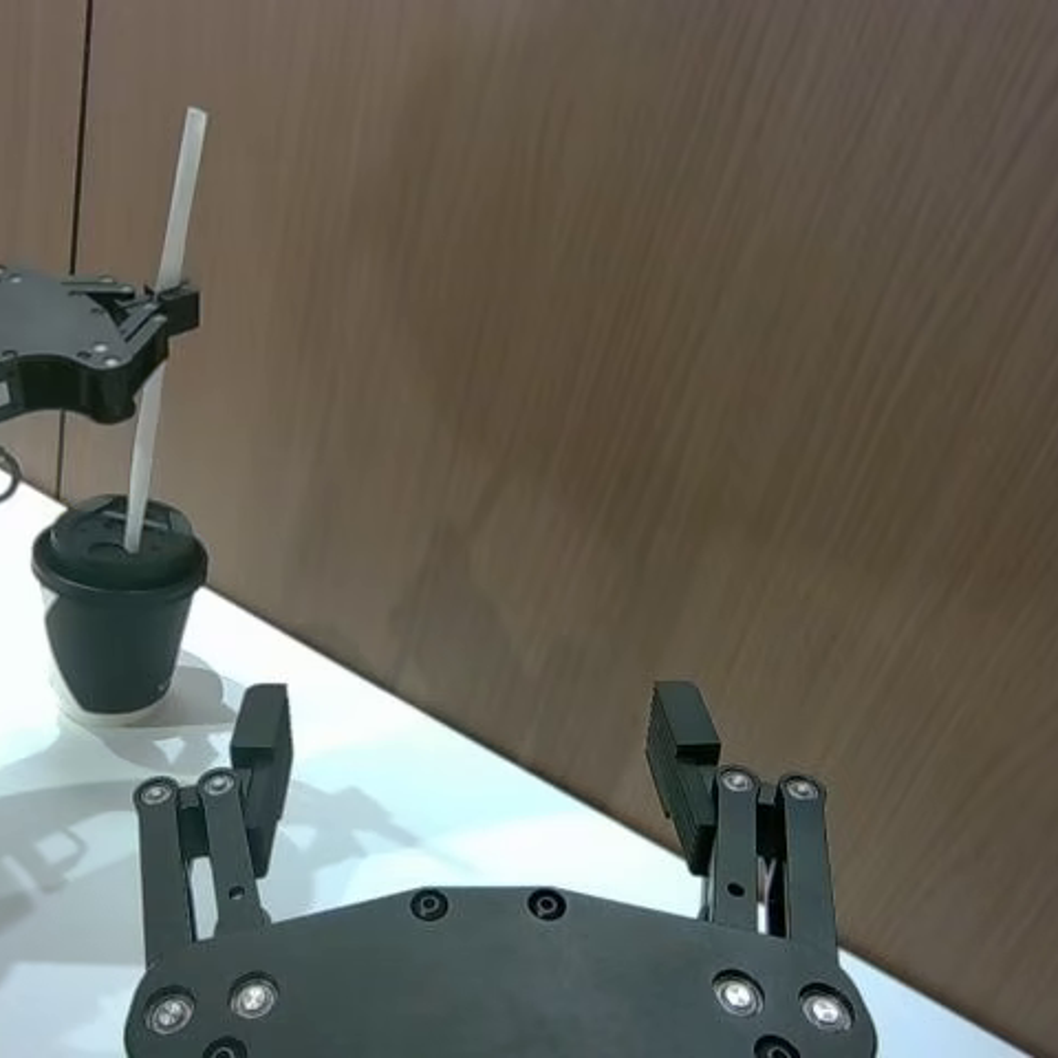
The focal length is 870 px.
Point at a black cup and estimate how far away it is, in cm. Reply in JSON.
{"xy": [115, 605], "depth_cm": 42.2}
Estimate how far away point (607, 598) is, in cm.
46.6
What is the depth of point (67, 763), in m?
0.441
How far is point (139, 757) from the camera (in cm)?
45.7
